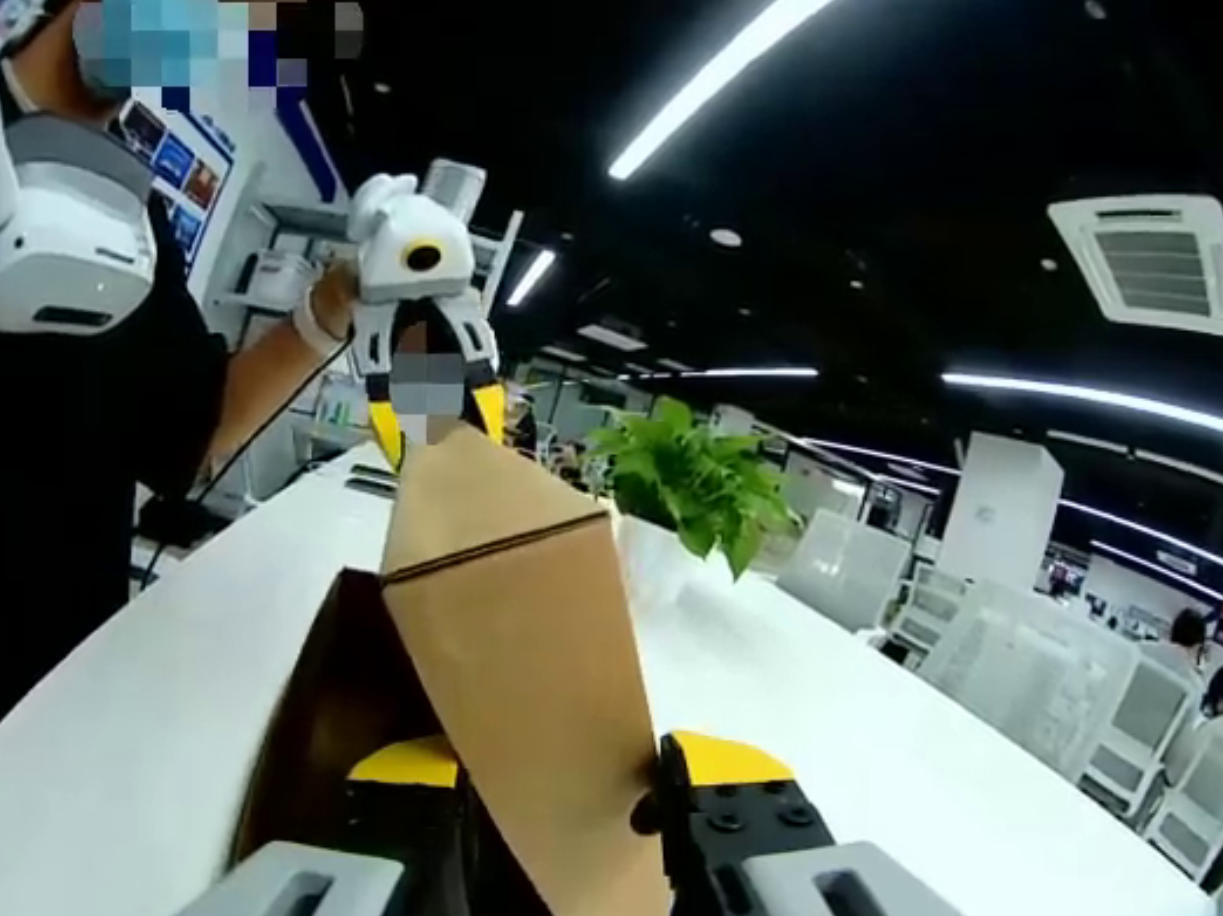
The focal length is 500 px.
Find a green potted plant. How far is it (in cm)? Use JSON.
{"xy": [687, 481], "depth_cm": 72.3}
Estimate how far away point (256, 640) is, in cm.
36.6
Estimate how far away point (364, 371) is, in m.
0.292
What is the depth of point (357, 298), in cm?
30.0
